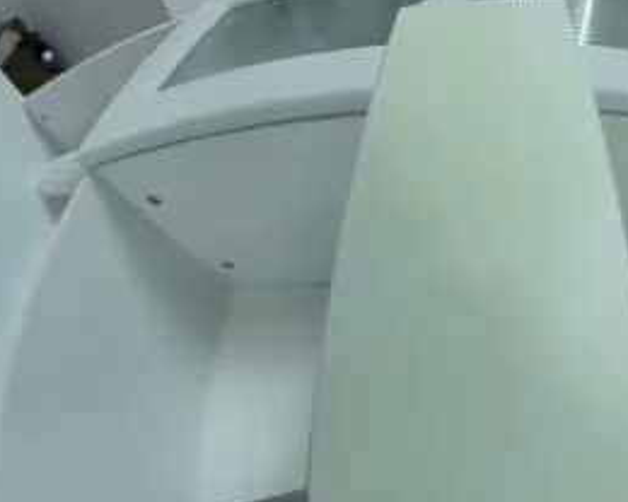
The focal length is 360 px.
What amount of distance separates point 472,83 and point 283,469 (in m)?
0.409

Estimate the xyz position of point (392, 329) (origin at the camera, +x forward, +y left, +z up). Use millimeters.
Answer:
(72, -15, -16)

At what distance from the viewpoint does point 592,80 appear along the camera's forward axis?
16.5 cm

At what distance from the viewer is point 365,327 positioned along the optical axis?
75 mm

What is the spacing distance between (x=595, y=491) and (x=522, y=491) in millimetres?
13

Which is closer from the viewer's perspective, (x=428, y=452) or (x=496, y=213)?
(x=428, y=452)

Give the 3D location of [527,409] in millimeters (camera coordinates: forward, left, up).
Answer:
(53, -36, -29)

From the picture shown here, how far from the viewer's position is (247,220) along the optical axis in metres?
0.373

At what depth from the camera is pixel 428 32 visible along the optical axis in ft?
0.382

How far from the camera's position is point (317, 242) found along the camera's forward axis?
0.384m

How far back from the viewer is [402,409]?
0.063 meters

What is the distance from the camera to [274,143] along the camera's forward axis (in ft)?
0.914

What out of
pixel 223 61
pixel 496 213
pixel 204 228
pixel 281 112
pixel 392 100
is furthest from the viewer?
pixel 204 228

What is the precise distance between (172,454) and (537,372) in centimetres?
44.5

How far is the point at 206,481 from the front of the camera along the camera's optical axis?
412 millimetres

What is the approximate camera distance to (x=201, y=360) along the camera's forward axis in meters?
0.459

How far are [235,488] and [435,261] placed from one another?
42.8 centimetres

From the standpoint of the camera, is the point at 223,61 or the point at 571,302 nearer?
the point at 571,302

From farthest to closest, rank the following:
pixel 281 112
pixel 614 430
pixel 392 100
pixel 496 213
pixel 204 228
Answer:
pixel 204 228, pixel 281 112, pixel 392 100, pixel 496 213, pixel 614 430

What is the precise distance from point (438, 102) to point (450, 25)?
40 millimetres

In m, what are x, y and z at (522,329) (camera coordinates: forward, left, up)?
(0.061, -0.039, -0.015)

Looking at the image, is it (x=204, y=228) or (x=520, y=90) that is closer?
(x=520, y=90)

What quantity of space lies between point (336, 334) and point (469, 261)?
0.032m
